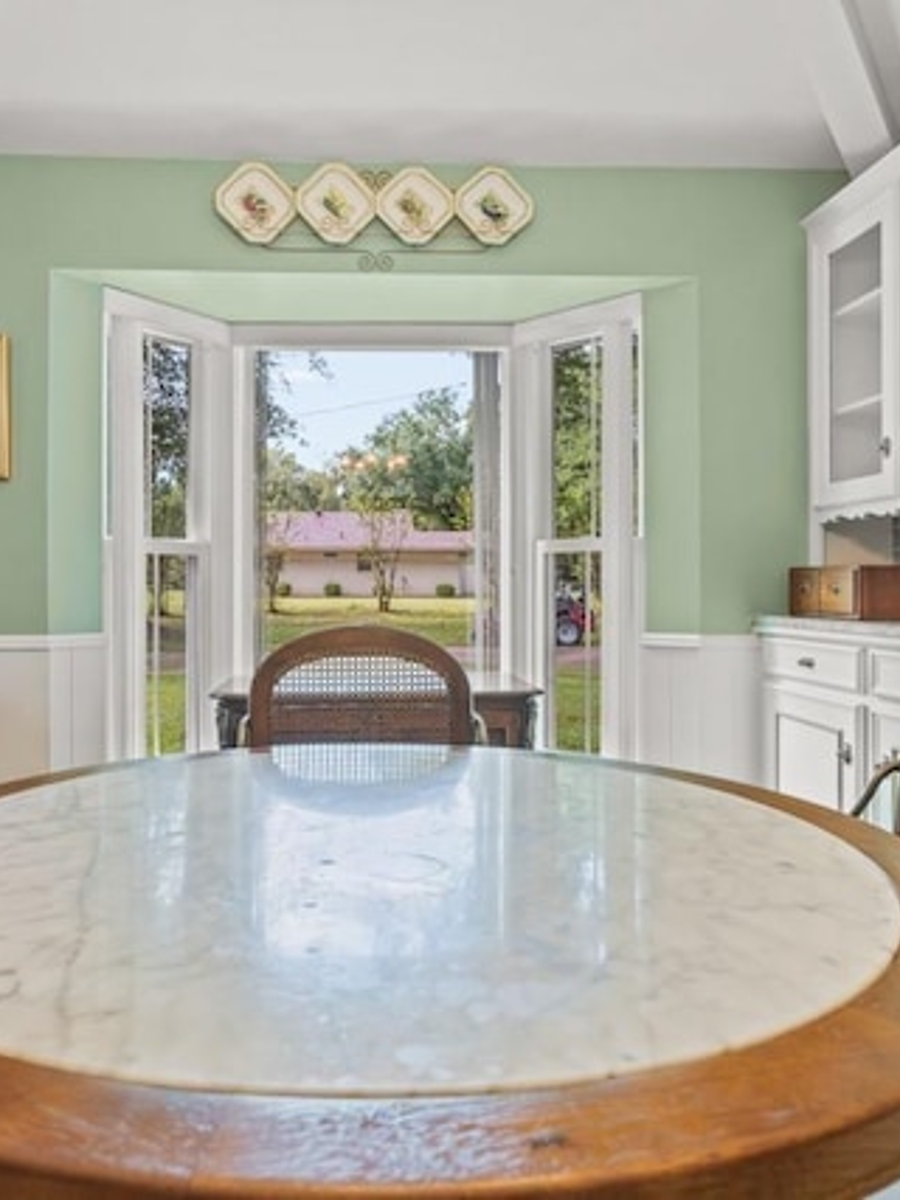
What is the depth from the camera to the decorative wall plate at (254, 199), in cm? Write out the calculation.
Edges: (228, 175), (284, 231)
Real span across the line of sight ≈ 25.5 cm
Apparent span = √((284 - 228)² + (231 - 175)²) = 79 px
Focal length ≈ 980 px
Distance from the camera = focal length × real span / apparent span = 980 × 25.5 / 79 = 316.3 cm
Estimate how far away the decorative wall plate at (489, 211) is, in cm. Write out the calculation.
Edges: (468, 179), (518, 235)
Real span across the line of sight ≈ 24.5 cm
Apparent span = √((518 - 468)² + (235 - 179)²) = 75 px
Distance from the camera = focal length × real span / apparent span = 980 × 24.5 / 75 = 320.1 cm
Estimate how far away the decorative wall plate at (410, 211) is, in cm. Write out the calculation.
Edges: (388, 179), (441, 232)
Real span across the line of sight ≈ 24.4 cm
Apparent span = √((441 - 388)² + (232 - 179)²) = 75 px
Distance from the camera = focal length × real span / apparent span = 980 × 24.4 / 75 = 318.8 cm
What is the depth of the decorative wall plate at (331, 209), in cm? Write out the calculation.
Edges: (310, 175), (363, 230)
Real span across the line of sight ≈ 24.8 cm
Apparent span = √((363 - 310)² + (230 - 175)²) = 76 px
Distance from the camera = focal length × real span / apparent span = 980 × 24.8 / 76 = 319.8 cm
